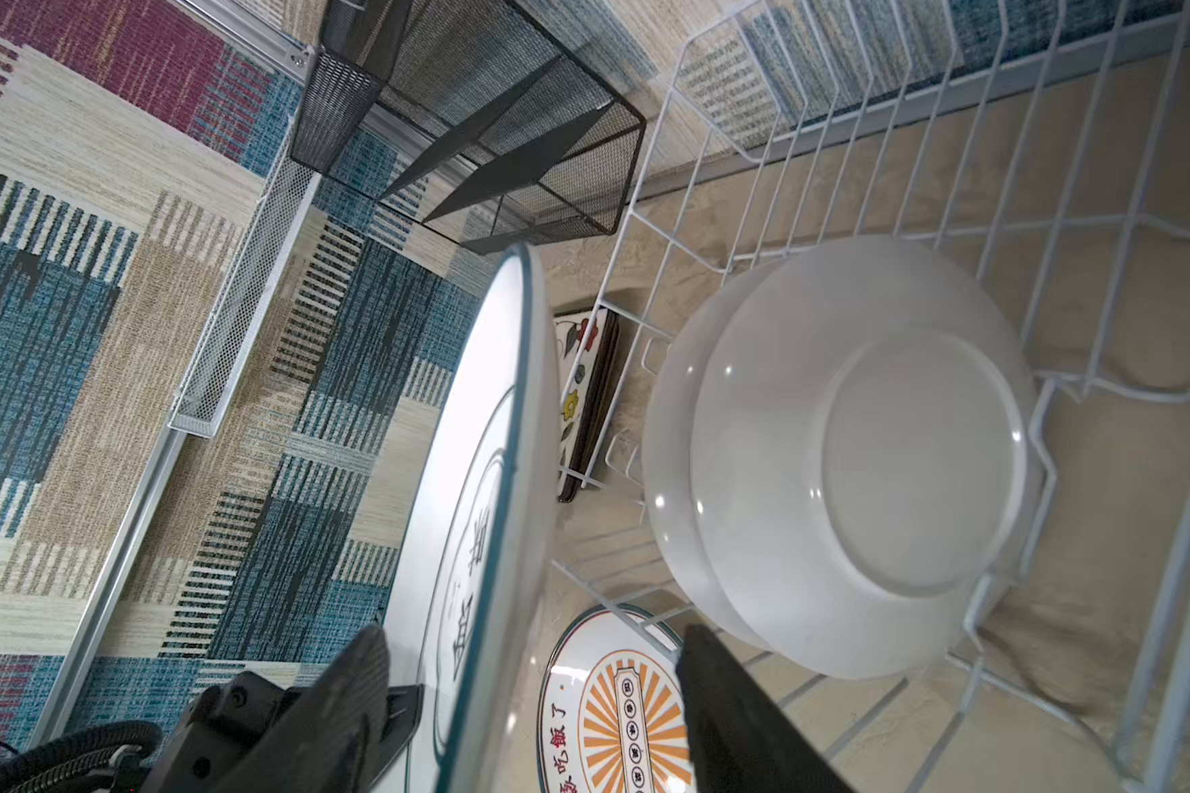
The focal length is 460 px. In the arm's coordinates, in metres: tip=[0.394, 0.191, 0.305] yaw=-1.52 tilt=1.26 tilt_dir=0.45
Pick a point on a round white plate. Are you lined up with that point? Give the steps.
Round white plate: at (864, 472)
Spot straight below the gripper: (943, 699)
Gap right in the picture ≈ 0.036 m, after correcting for the viewing angle (in raw pixels, the point is left of the landing spot)
Gap up in the picture ≈ 0.071 m
Picture right, in the arm's axes = (cos(yaw), sin(yaw)) = (cos(-1.52), sin(-1.52)) = (0.051, -0.999)
Picture up, in the arm's axes = (-sin(yaw), cos(yaw)) = (0.999, 0.051)
Move = gap right × picture right + gap up × picture up = 0.036 × (0.051, -0.999) + 0.071 × (0.999, 0.051) = (0.073, -0.032) m
Target = tip + move = (0.394, 0.191) + (0.073, -0.032) = (0.467, 0.159) m
Distance to move = √(0.073² + (-0.032)²) = 0.080 m
Lined up (within 0.02 m)? 0.080 ≥ 0.02, so no
